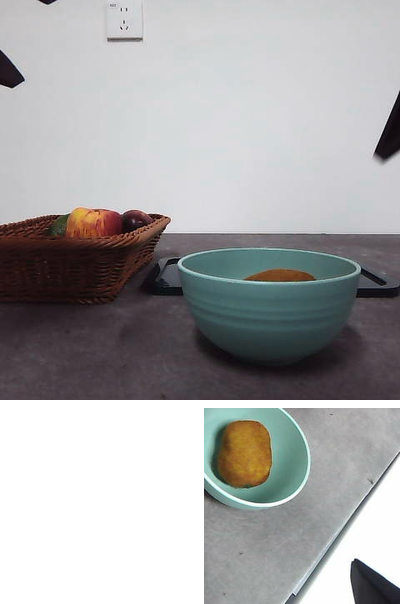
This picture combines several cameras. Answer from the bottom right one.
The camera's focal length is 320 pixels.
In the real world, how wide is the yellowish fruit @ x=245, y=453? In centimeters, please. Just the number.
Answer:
5.4
